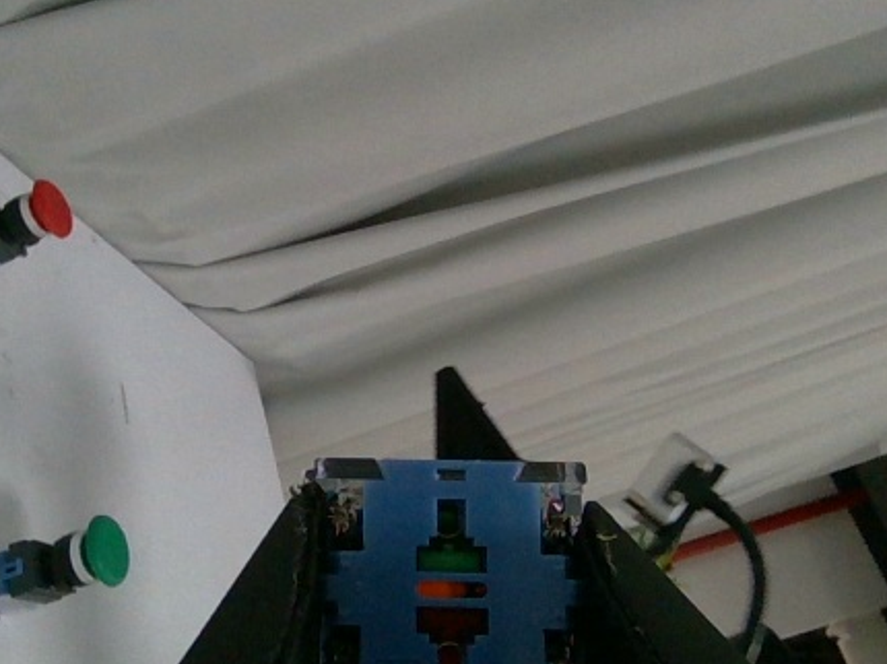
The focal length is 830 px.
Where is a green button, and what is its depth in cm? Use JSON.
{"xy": [104, 541], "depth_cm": 42.4}
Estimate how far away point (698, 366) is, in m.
1.22
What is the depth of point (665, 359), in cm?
118.0
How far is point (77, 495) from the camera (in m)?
0.55
